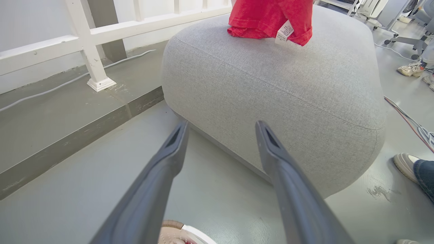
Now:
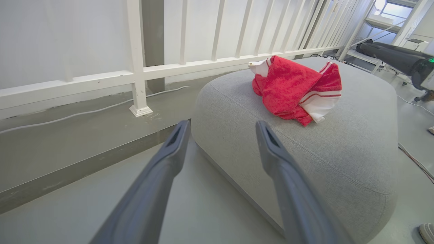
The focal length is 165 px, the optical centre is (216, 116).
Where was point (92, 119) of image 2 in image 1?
[43, 102]
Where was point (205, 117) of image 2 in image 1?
[176, 78]
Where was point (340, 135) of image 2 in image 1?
[326, 75]
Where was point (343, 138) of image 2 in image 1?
[330, 77]
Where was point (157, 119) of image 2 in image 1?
[123, 91]
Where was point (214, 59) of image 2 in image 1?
[178, 12]
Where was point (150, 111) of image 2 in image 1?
[113, 83]
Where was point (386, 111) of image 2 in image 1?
[367, 48]
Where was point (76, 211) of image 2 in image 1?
[50, 206]
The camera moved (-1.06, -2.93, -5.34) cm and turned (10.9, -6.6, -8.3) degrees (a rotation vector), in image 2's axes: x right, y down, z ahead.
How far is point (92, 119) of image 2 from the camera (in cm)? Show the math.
In image 1: (43, 102)
Lens distortion: too large to triangulate
Depth by eye ≈ 63.7 cm
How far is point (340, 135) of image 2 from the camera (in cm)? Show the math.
In image 1: (326, 75)
Lens distortion: small
Corrected for the turn = (326, 75) rotated by (-10.9, 6.6, 8.3) degrees = (356, 124)
Parallax in x = 356 − 340 = 16 px
Pixels from centre = 356 − 216 = 140 px
Depth = (focal length × move right − pixels from centre × move ahead) / parallax = (165 × (-1.06) − 140 × (-5.34)) / 16 = (-174.9 − (-747.6)) / 16 = 572.7 / 16 = 35.8 cm
